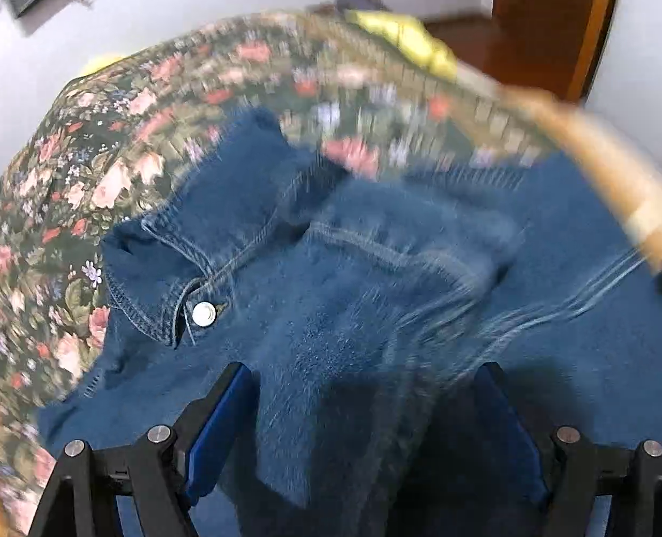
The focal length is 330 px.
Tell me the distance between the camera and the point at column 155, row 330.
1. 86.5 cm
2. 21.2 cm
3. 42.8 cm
2. 21.2 cm
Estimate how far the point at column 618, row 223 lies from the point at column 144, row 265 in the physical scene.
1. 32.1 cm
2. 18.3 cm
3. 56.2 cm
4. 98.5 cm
1. 32.1 cm
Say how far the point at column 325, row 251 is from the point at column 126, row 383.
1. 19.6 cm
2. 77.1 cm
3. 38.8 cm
1. 19.6 cm
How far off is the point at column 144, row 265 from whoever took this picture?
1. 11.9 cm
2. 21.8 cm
2. 21.8 cm
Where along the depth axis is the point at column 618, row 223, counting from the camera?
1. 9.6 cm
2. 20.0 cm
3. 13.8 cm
3. 13.8 cm
